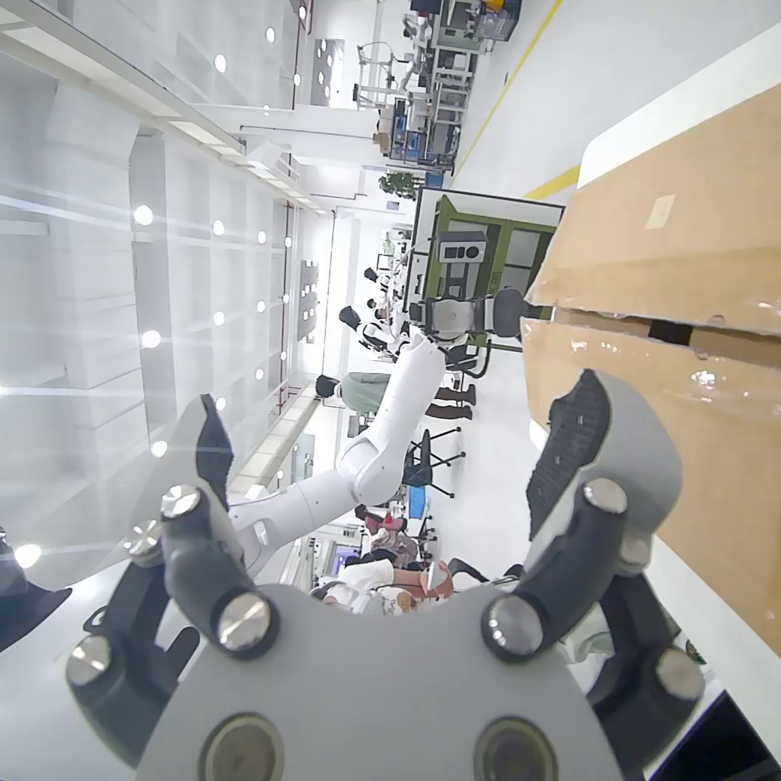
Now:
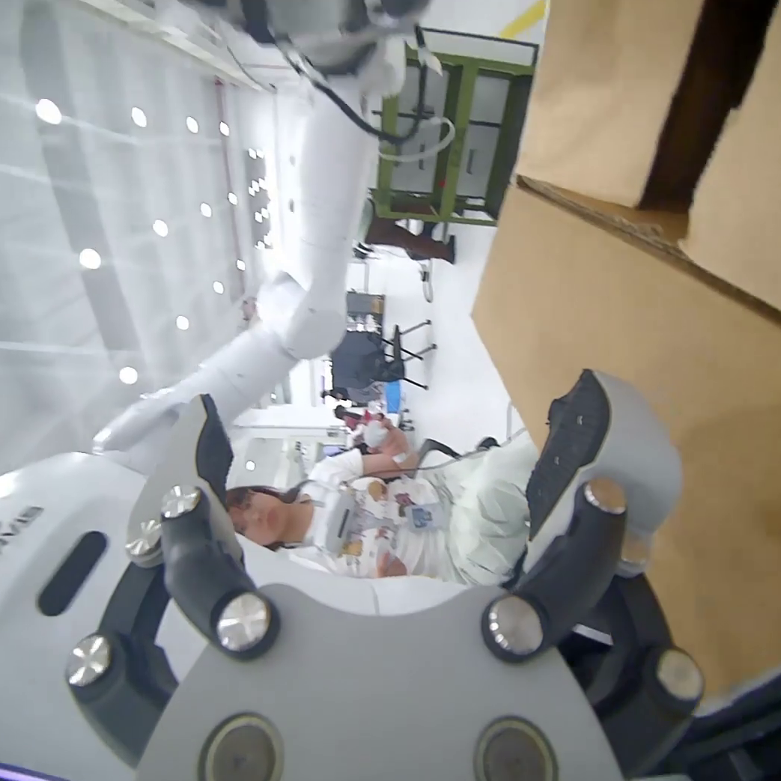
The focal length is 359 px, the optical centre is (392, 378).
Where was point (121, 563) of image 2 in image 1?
hidden
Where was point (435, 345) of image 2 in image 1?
[464, 453]
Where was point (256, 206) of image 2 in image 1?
[305, 306]
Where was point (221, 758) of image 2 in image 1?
on the gripper
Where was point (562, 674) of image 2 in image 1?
on the gripper
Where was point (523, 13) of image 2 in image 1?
[551, 178]
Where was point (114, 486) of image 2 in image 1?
hidden
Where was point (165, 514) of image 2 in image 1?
on the gripper
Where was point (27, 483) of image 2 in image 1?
hidden
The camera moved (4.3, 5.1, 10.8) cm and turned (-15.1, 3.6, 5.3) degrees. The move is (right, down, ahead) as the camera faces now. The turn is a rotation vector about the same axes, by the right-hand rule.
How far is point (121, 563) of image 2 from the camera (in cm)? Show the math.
Same point in image 1: hidden, so can't triangulate
Estimated depth ≈ 28.5 cm
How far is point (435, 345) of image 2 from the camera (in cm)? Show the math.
Same point in image 1: (464, 453)
Lens distortion: small
With the camera's turn undone = (464, 453) rotated by (15.1, -3.6, -5.3) degrees = (442, 351)
Parallax in x = 442 - 435 = 7 px, too small to triangulate
Estimated depth ≈ 358.4 cm
